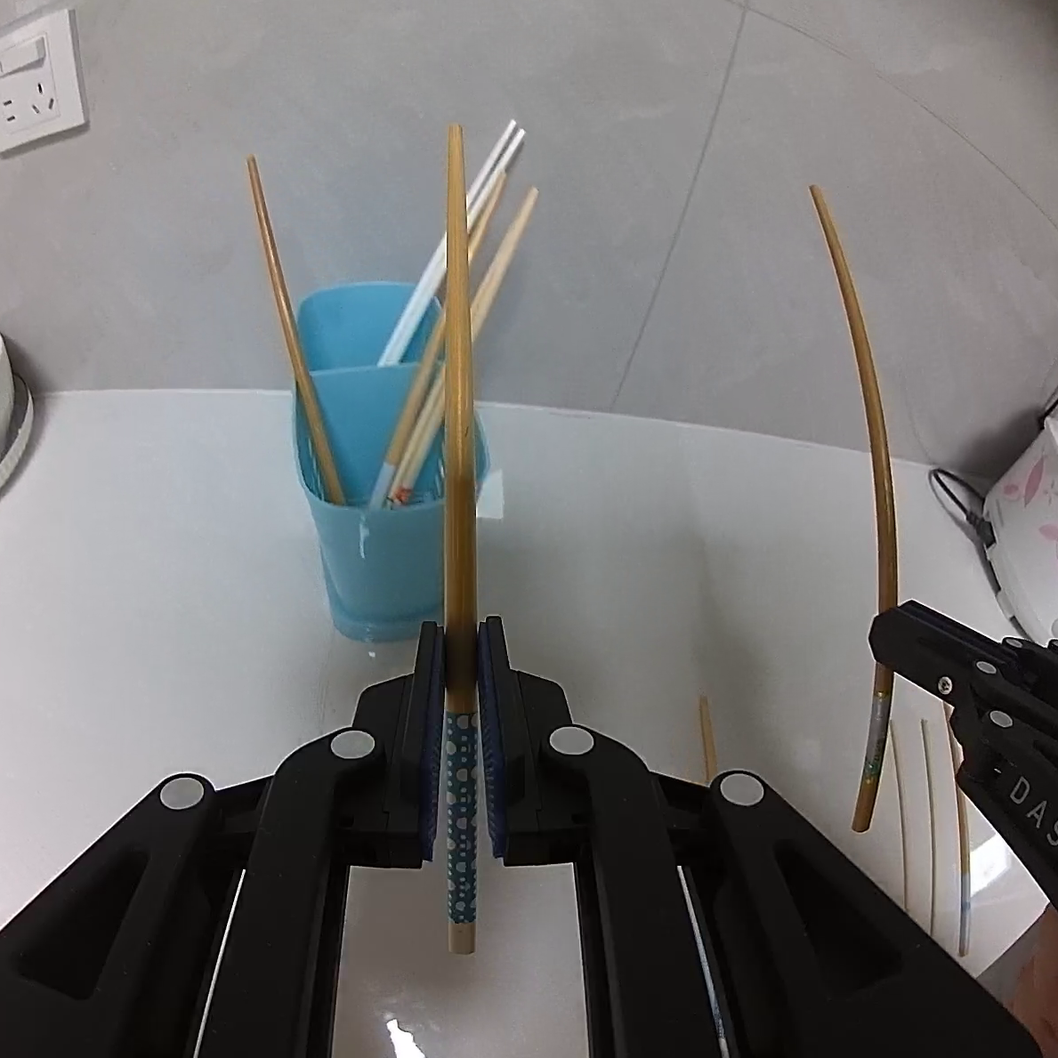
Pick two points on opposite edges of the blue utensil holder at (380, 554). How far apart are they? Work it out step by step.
Physical size ≈ 20.6 cm
Opposite edges: (365, 284), (371, 641)
Size in pixels = √((371 - 365)² + (641 - 284)²) = 357 px
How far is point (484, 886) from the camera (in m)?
0.236
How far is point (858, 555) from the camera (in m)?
0.383
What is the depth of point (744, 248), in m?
0.302
